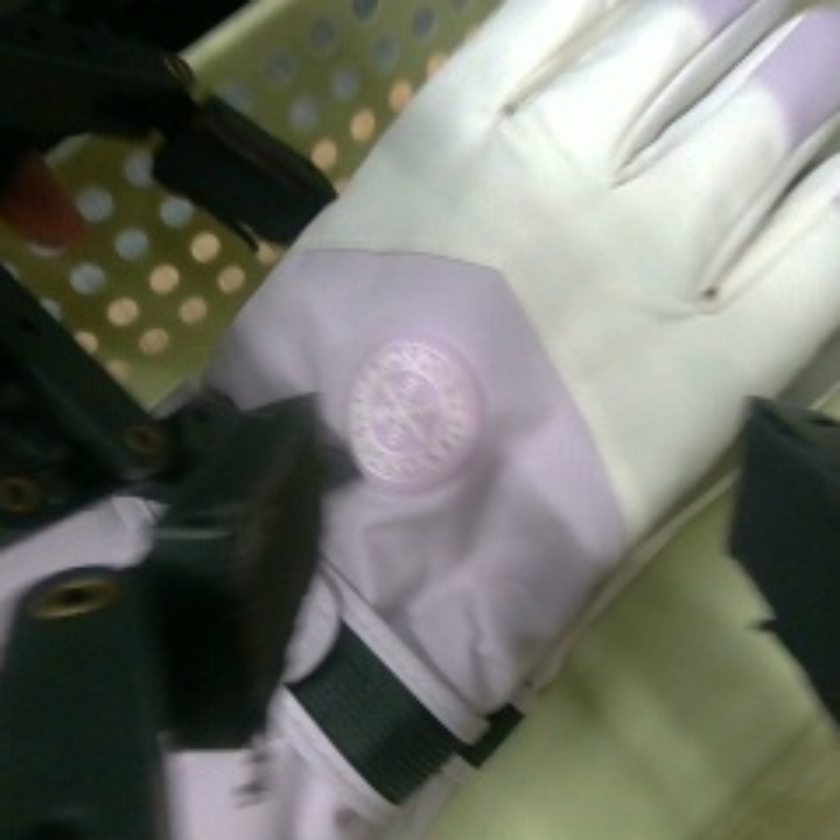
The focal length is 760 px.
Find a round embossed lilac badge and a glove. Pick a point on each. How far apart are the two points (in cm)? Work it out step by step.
Round embossed lilac badge: pixel (414, 393), depth ≈ 13.9 cm
Glove: pixel (575, 271), depth ≈ 14.5 cm
Offset across the image ≈ 3.8 cm
Depth offset = 14.5 − 13.9 = 0.6 cm
Distance = √(offset across the image² + depth offset²) = √(3.8² + 0.6²) = 3.8 cm
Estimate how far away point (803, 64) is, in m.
0.146
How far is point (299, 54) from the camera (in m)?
0.202
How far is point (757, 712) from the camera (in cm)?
16.7
